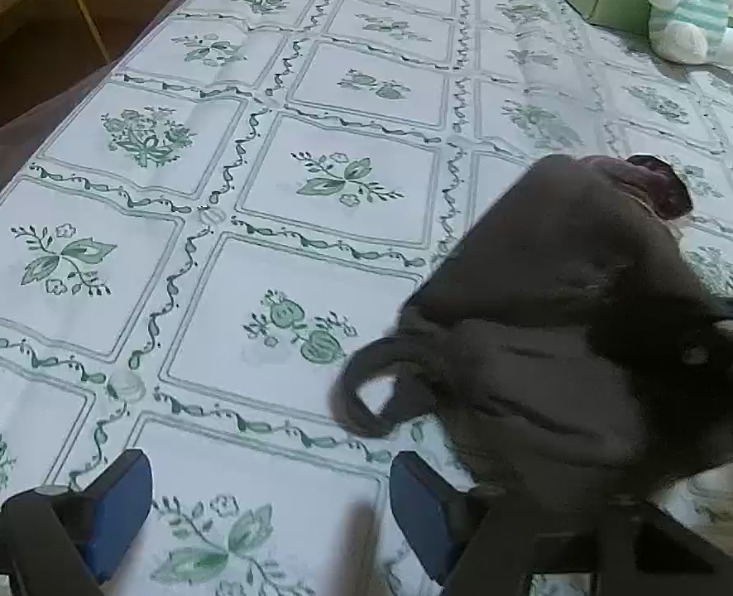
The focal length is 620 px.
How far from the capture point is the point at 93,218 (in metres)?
0.241

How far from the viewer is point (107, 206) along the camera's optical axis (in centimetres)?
24.6

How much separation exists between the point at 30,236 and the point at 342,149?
0.151 meters

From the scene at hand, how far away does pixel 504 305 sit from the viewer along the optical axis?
19.3 centimetres

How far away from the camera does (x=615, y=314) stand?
17.6cm

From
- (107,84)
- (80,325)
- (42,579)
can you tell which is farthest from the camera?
(107,84)

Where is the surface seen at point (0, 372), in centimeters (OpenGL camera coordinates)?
(-12.8, -2.6, -18.9)

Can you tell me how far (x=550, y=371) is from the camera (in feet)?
0.596

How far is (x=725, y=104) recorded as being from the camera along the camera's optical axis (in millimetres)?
426

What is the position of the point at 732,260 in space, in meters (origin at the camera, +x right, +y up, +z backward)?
(0.202, 0.021, -0.295)

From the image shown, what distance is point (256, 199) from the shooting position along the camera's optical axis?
265 millimetres

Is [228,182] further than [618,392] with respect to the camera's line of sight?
Yes

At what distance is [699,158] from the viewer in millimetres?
357

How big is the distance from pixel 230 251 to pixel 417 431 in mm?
104

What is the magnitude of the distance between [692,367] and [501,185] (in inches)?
6.34

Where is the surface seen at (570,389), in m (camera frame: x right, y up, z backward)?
(0.062, -0.027, -0.178)

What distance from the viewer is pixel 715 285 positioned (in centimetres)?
28.0

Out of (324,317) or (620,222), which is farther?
(324,317)

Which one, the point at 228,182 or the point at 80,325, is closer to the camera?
the point at 80,325

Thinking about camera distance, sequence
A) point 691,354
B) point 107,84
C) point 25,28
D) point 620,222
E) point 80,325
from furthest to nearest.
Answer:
point 25,28 → point 107,84 → point 80,325 → point 620,222 → point 691,354

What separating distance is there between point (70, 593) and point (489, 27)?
1.469 ft

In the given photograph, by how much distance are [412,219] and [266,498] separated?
14.0cm

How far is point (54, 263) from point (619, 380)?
20.9cm
